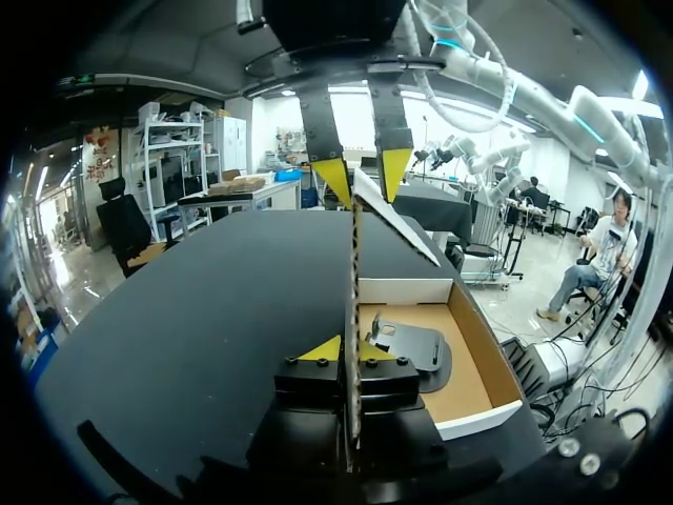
Which has more distance from the camera: the point at (319,265) or the point at (451,317)? -> the point at (319,265)
Give me the range from the camera to the point at (176,155). -> 210 cm
How far away from the viewer does the point at (400,125) sit? -> 12 cm
Need depth of the point at (482,210) from the camera. -> 171 cm
From the camera, how far is the point at (203,132)? -> 244 cm
